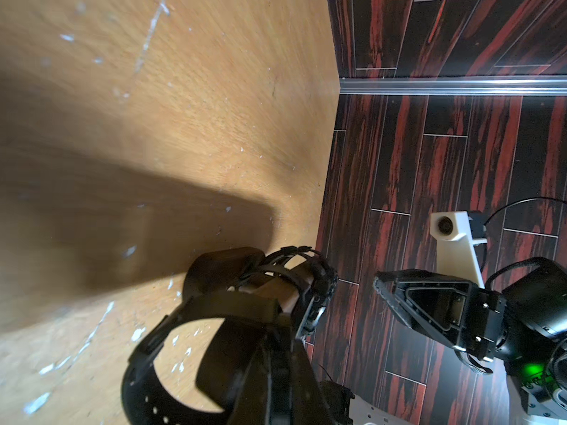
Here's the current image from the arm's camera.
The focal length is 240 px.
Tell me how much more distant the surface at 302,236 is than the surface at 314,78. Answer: ~96 millimeters
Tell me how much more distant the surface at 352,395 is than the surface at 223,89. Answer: ~277 millimeters
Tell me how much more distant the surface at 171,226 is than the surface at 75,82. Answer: ~64 millimeters
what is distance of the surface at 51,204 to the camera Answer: ~97 millimeters
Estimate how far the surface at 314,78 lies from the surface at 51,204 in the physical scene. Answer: ~459 millimeters
